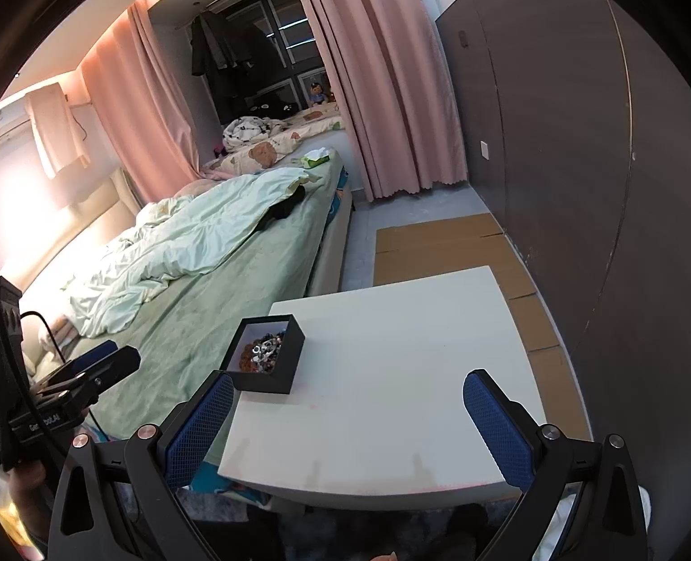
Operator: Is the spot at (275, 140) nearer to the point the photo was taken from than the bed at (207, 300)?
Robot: No.
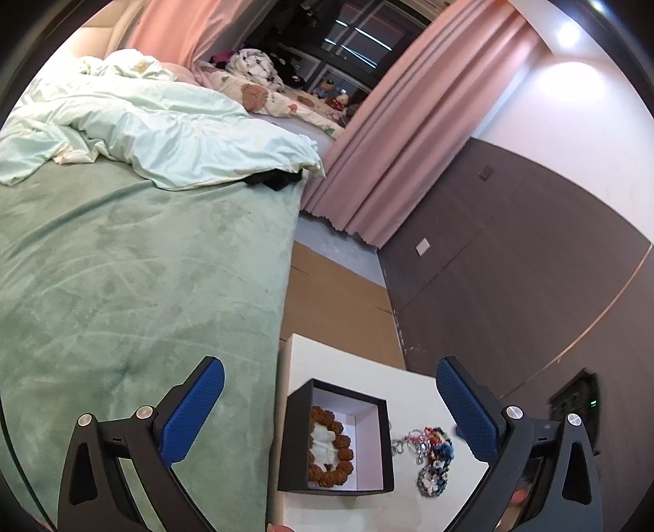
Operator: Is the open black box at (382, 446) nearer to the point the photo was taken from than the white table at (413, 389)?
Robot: Yes.
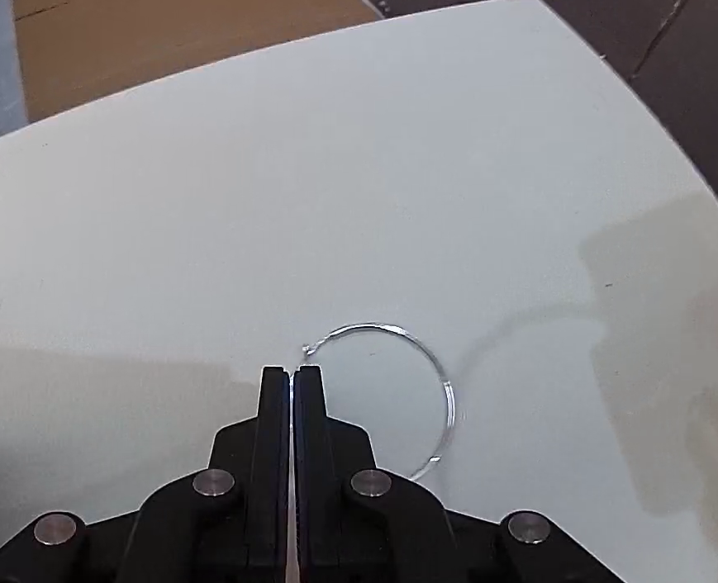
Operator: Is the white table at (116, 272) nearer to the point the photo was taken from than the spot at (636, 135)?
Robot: Yes.
